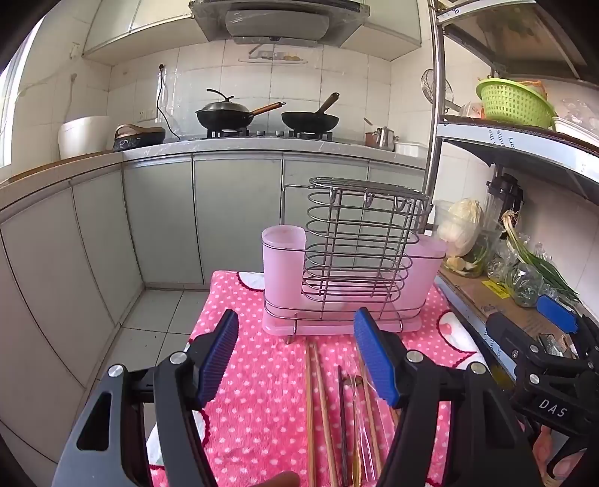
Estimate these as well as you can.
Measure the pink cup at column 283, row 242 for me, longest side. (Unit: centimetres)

13.9

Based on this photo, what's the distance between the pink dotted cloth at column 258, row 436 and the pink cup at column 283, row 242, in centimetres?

24.6

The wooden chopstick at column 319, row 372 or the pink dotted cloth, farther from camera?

wooden chopstick

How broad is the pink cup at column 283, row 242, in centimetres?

5.5

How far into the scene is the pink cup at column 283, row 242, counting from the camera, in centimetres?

29.4

